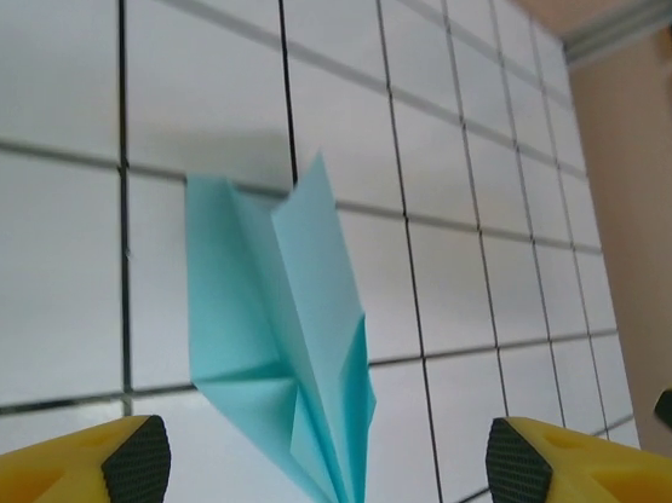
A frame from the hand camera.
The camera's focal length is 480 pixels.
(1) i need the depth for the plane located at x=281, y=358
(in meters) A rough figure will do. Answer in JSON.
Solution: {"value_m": 0.25}
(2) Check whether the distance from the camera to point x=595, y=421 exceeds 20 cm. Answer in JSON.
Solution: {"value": true}
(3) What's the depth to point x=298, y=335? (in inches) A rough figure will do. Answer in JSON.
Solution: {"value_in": 9}
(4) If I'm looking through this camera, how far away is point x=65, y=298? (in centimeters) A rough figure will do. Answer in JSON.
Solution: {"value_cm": 19}
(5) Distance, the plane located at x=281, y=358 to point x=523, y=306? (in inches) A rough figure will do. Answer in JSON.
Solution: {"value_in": 11}
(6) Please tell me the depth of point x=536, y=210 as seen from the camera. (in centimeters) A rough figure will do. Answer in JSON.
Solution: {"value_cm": 51}
